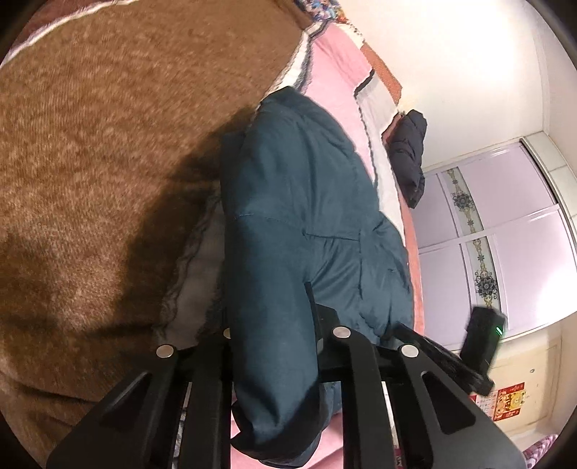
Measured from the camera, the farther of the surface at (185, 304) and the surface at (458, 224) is the surface at (458, 224).
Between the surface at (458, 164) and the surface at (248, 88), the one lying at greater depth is the surface at (458, 164).
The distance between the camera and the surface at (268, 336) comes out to 69 mm.
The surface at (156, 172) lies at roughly 132 mm from the camera.
